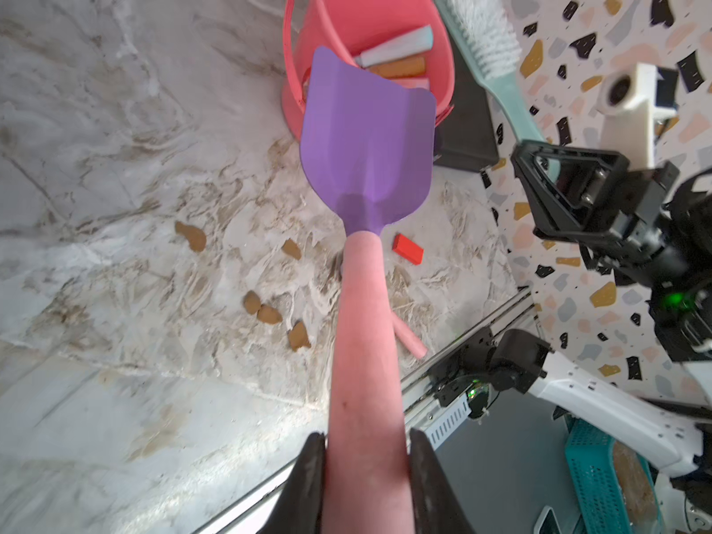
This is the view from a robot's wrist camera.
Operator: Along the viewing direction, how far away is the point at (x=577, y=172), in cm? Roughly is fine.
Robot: 25 cm
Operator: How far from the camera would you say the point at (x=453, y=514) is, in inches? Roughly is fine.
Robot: 2 in
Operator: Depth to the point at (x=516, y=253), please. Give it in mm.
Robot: 756 mm
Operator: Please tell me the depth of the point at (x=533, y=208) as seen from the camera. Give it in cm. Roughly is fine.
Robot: 27 cm
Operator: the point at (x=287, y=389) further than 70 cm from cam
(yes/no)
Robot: No
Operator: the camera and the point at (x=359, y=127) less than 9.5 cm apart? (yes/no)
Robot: No
